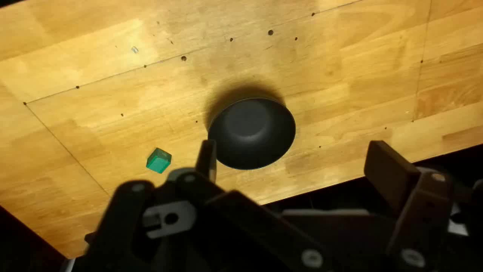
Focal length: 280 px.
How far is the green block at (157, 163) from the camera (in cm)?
61.1
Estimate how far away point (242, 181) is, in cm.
68.0
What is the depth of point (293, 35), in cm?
49.6
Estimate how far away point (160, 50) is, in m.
0.48
